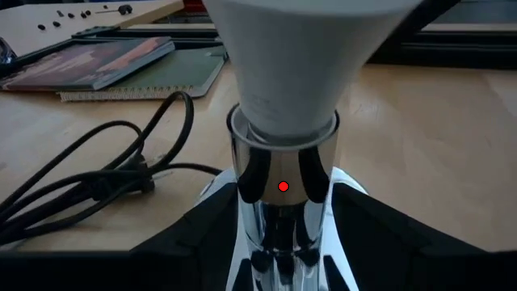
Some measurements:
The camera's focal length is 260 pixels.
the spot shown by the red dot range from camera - 8cm
